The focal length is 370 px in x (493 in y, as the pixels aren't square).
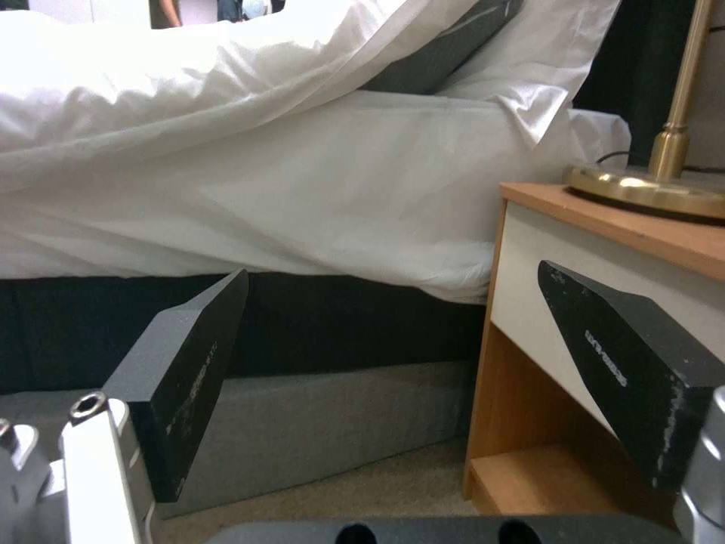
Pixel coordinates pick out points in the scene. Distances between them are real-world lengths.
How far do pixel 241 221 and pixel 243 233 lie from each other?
0.01 metres

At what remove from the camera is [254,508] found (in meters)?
0.62

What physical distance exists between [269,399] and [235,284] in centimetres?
48.0

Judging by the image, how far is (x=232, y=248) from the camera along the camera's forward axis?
45.7 cm

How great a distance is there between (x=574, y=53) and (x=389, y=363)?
0.45 meters

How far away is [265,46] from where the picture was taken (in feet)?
1.34

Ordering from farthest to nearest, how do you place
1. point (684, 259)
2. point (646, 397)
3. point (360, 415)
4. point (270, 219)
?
point (360, 415) → point (270, 219) → point (684, 259) → point (646, 397)

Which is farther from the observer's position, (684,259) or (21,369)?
(21,369)

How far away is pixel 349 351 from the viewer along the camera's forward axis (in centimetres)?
58.3

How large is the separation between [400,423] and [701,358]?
613mm

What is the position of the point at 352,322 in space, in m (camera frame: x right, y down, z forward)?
(-0.018, 0.052, 0.568)

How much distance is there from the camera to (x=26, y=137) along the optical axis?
0.37 meters

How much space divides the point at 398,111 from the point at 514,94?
0.19m

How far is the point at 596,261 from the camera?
414 millimetres

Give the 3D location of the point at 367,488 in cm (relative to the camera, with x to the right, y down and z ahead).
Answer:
(0.6, 28.6, 66.6)

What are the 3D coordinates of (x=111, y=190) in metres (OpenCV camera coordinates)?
(-0.284, -0.074, 0.408)

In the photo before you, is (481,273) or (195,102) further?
(481,273)

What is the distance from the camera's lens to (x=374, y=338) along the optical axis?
588 millimetres

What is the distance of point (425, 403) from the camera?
2.187ft

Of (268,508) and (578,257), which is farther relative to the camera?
(268,508)

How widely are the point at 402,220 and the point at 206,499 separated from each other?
0.46m

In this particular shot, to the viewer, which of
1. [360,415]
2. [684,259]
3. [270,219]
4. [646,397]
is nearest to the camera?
[646,397]

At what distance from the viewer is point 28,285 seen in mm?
468
